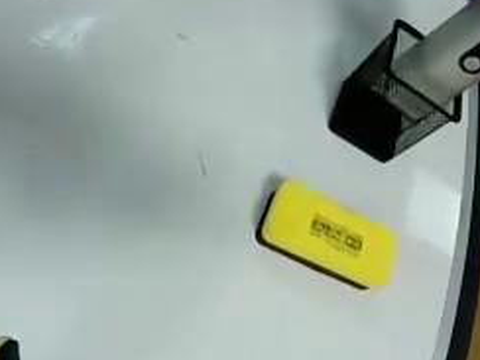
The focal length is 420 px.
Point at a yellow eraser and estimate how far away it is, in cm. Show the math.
Location: (311, 229)
Opposite edges: (315, 268), (344, 210)
Span in pixels = sqrt((344 - 315)^2 + (268 - 210)^2) = 65 px
True span: about 5.0 cm
Depth = focal length * true span / span in pixels = 420 * 5.0 / 65 = 32.3 cm
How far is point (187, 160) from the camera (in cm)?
31.8
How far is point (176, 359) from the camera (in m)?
0.258
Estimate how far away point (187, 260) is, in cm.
28.8
